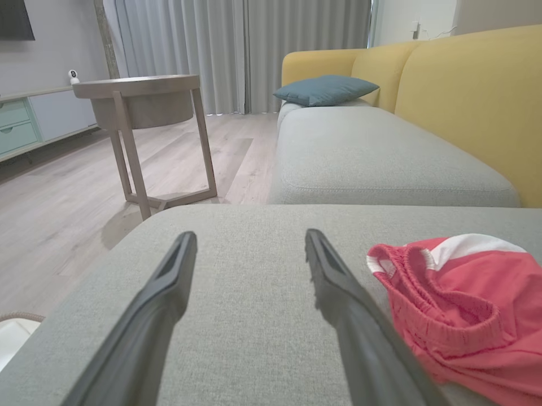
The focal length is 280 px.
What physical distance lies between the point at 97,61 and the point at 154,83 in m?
2.827

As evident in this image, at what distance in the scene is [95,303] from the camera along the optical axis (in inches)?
11.37

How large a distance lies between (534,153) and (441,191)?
0.244m

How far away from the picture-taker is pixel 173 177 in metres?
1.626

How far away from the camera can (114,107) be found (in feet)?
2.867

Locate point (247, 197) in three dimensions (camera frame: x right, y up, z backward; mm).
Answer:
(-122, 29, -1388)

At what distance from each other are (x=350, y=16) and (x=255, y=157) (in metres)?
2.445

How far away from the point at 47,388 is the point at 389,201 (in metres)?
0.642

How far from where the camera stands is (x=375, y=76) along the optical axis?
6.109 ft

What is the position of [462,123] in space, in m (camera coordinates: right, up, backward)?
(0.616, 0.258, -0.931)

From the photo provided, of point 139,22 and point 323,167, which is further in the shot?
point 139,22

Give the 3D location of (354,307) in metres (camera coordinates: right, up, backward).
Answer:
(0.022, -0.027, -0.072)

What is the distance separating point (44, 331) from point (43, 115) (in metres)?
2.313

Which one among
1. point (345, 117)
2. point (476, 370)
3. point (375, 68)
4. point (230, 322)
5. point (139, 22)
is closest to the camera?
point (476, 370)

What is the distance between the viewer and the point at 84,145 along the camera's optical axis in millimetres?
2429

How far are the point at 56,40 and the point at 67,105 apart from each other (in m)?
0.779

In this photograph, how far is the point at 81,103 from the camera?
229.2cm

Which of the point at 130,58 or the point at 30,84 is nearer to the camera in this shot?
the point at 30,84

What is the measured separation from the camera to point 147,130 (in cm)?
289.9

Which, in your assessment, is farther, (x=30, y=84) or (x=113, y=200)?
(x=30, y=84)

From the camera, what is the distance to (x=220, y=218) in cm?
45.0

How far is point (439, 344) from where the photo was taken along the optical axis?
192mm

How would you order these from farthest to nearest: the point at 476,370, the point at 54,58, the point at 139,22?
the point at 139,22 > the point at 54,58 > the point at 476,370
